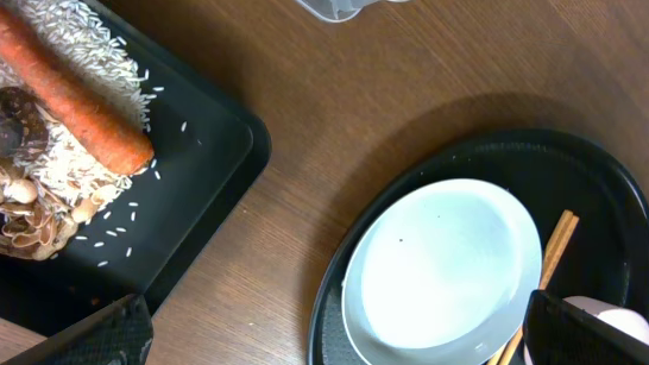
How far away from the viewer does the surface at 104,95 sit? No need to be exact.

~25 centimeters

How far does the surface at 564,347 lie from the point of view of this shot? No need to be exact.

~8 centimeters

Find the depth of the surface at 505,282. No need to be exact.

~35 centimeters

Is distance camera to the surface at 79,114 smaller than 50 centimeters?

yes

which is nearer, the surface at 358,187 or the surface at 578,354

the surface at 578,354

